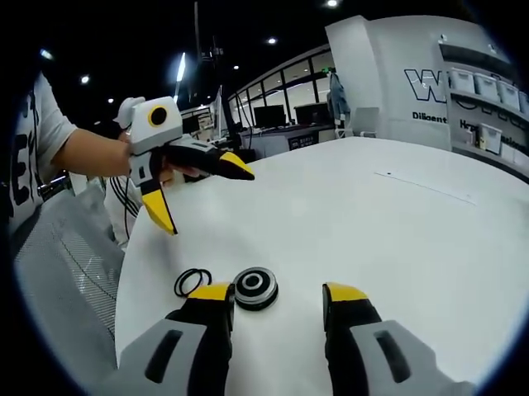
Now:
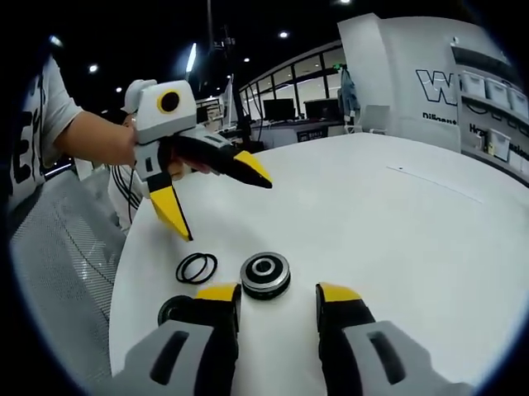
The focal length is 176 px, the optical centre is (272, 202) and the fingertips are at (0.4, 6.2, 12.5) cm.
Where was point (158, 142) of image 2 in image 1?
[150, 152]
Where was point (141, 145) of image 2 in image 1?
[136, 156]
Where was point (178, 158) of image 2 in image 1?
[168, 166]
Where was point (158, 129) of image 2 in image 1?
[149, 140]
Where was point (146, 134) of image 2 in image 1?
[140, 145]
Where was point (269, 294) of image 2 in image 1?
[258, 305]
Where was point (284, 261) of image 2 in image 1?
[272, 275]
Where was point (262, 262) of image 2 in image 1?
[251, 277]
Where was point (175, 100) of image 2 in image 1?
[163, 114]
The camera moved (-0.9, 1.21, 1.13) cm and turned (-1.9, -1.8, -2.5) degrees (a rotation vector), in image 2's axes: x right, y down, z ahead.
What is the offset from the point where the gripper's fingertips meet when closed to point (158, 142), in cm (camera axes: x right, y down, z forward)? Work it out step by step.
In image 1: (150, 152)
Lens distortion: too large to triangulate
Depth ≈ 16.0 cm
Right of the camera ≈ -12.9 cm
Down from the camera ≈ -6.9 cm
Offset = (right, down, depth) - fingertips = (-12.9, -6.9, 16.0) - (0.4, 6.2, 12.5) = (-13.3, -13.1, 3.5) cm
If I closed now, would that point be between the fingertips? no
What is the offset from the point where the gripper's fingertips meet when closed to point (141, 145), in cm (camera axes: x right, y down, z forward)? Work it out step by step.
In image 1: (136, 156)
Lens distortion: too large to triangulate
Depth ≈ 14.9 cm
Right of the camera ≈ -14.6 cm
Down from the camera ≈ -6.4 cm
Offset = (right, down, depth) - fingertips = (-14.6, -6.4, 14.9) - (0.4, 6.2, 12.5) = (-15.0, -12.6, 2.4) cm
If I closed now, would that point be between the fingertips? no
